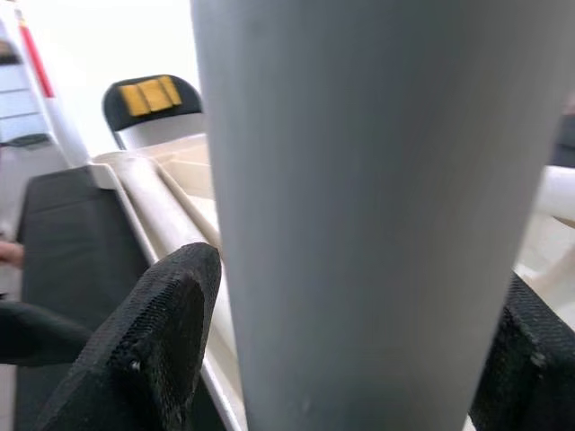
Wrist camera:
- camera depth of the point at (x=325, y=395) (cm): 6
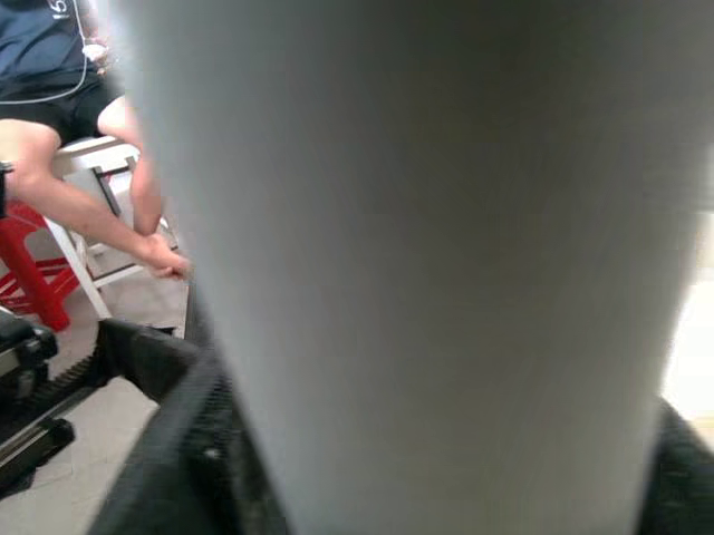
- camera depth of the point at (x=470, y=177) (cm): 4
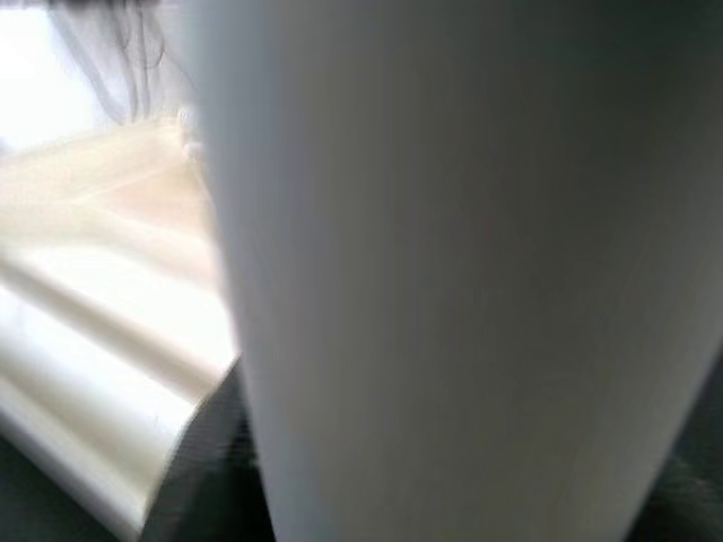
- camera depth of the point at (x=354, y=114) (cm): 4
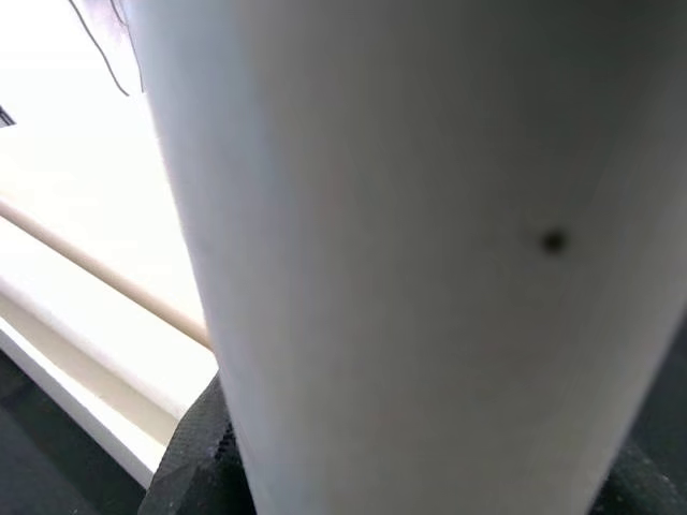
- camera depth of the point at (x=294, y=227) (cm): 5
